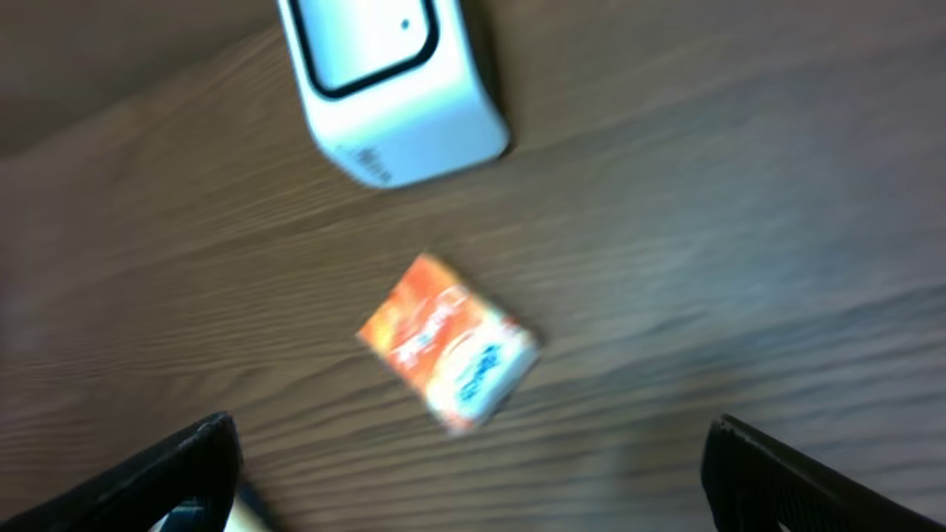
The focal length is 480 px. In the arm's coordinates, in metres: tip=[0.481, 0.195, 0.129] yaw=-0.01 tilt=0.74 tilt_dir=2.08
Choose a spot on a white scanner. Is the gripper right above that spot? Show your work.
White scanner: pixel (392, 67)
Where the gripper would land: (593, 394)
Error right in the image ≈ -0.071 m
Error up in the image ≈ 0.143 m
Image right, in the arm's axes = (cos(yaw), sin(yaw)) = (cos(-0.01), sin(-0.01)) = (1.000, -0.010)
Image up, in the arm's axes = (-sin(yaw), cos(yaw)) = (0.010, 1.000)
Move = error right × image right + error up × image up = -0.071 × (1.000, -0.010) + 0.143 × (0.010, 1.000) = (-0.070, 0.144) m
Goal = tip + move = (0.481, 0.195) + (-0.070, 0.144) = (0.411, 0.339) m
Length of the move = √((-0.070)² + 0.144²) = 0.160 m
Lined up (within 0.02 m)? 0.160 ≥ 0.02, so no
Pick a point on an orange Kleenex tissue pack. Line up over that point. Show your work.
Orange Kleenex tissue pack: pixel (448, 340)
Where the gripper would land: (593, 394)
Error right in the image ≈ -0.057 m
Error up in the image ≈ 0.023 m
Image right, in the arm's axes = (cos(yaw), sin(yaw)) = (cos(-0.01), sin(-0.01)) = (1.000, -0.010)
Image up, in the arm's axes = (-sin(yaw), cos(yaw)) = (0.010, 1.000)
Move = error right × image right + error up × image up = -0.057 × (1.000, -0.010) + 0.023 × (0.010, 1.000) = (-0.057, 0.024) m
Goal = tip + move = (0.481, 0.195) + (-0.057, 0.024) = (0.424, 0.219) m
Length of the move = √((-0.057)² + 0.024²) = 0.062 m
Lined up before moving (within 0.02 m)? 0.062 ≥ 0.02, so no
